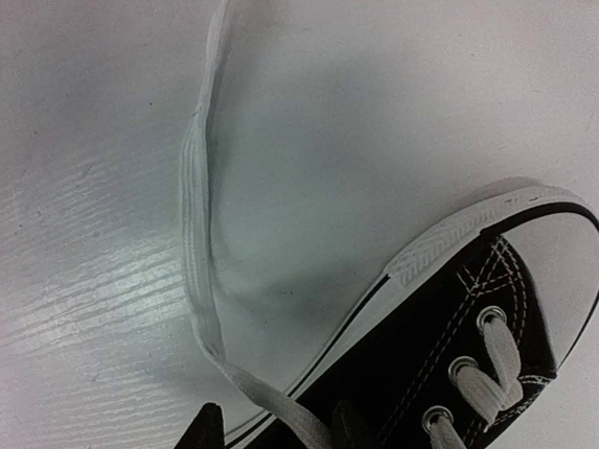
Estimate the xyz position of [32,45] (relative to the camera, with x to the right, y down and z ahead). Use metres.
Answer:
(-0.103, -0.071, 0.102)

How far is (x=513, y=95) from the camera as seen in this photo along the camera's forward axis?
140 millimetres

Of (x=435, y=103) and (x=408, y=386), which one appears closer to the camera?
(x=408, y=386)

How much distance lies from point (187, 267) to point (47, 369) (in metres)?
0.073

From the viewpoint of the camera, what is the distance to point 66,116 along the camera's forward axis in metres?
0.106

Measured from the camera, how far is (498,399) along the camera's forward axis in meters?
0.087

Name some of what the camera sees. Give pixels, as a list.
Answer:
- white lace [199, 223]

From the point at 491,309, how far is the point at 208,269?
0.092m

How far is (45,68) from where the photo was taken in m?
0.103

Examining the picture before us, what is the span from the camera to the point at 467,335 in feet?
0.315

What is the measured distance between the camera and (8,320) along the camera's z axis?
0.104 m

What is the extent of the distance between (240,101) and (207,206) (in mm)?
38

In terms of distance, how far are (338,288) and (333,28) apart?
0.319ft

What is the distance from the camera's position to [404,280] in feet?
0.361

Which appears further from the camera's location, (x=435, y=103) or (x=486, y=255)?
(x=435, y=103)

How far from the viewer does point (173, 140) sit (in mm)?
114

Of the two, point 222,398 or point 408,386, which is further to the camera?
point 222,398

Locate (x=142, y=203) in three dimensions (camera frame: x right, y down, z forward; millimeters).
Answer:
(-53, -7, 113)
